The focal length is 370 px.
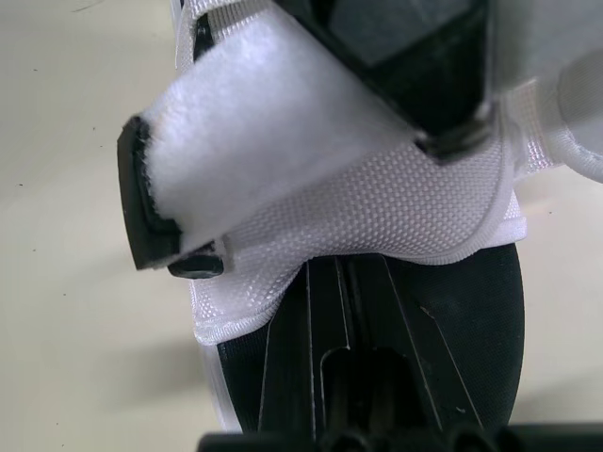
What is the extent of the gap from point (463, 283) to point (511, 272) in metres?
0.02

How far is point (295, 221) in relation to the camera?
6.9 centimetres

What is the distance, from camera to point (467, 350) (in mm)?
91

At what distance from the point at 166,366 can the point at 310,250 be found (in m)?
0.06

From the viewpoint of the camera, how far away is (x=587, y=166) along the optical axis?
0.09 m

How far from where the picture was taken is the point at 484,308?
0.311 feet

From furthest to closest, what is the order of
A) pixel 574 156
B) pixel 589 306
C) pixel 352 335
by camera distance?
pixel 589 306 → pixel 574 156 → pixel 352 335

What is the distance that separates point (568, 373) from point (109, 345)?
0.13 m

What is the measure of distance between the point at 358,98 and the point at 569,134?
0.228 ft

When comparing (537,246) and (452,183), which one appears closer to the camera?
(452,183)

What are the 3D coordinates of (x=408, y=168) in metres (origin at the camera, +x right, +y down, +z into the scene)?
(0.020, -0.012, 0.069)

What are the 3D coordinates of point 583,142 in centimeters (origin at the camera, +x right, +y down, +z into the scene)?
(6.7, -2.0, 8.4)

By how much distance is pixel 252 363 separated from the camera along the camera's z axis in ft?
0.29

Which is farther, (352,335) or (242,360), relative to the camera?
(242,360)

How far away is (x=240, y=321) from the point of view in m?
0.08

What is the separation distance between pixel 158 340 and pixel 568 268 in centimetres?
13.4

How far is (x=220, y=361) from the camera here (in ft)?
0.30

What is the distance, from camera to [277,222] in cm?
6.9

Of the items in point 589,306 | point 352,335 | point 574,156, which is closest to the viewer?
point 352,335

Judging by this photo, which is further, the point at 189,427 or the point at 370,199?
the point at 189,427

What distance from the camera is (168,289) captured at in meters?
0.10

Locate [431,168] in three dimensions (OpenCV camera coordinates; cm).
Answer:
(2.5, -1.2, 7.0)

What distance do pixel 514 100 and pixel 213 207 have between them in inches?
2.86
